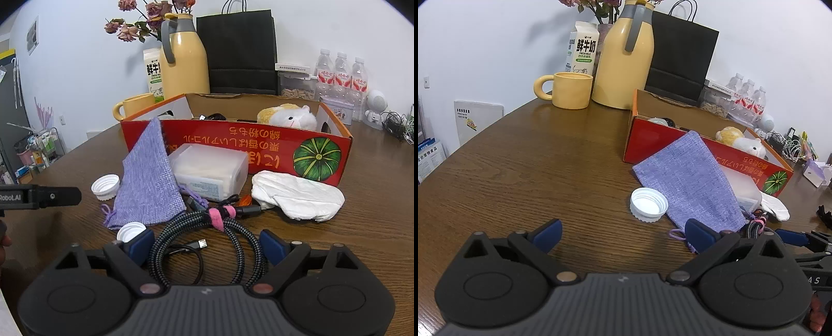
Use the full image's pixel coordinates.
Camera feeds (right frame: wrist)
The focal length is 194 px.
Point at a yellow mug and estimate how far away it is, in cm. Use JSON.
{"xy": [571, 89], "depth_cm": 39.1}
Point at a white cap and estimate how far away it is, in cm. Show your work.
Position in the image: (648, 204)
Endpoints: (629, 200), (667, 210)
Size in the image = sqrt((667 - 629)^2 + (210 - 200)^2) = 39 px
Physical size ≈ 4.1 cm
Distance = focal length * physical size / size in the image = 194 * 4.1 / 39 = 20.4 cm
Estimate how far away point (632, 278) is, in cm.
5.8
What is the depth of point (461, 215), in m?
0.14
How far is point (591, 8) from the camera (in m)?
0.43
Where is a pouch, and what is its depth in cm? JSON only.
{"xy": [689, 186], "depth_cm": 22.2}
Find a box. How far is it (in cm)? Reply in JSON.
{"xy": [730, 160], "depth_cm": 26.0}
